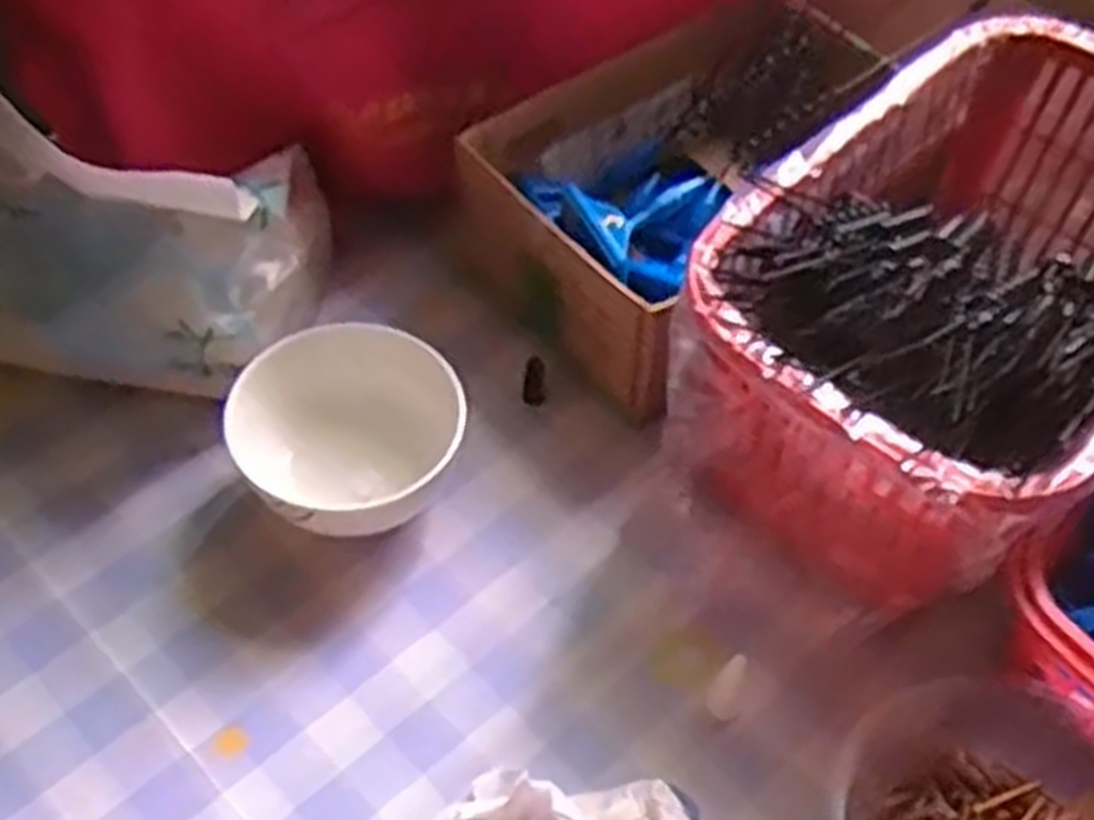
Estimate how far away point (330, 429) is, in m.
0.430
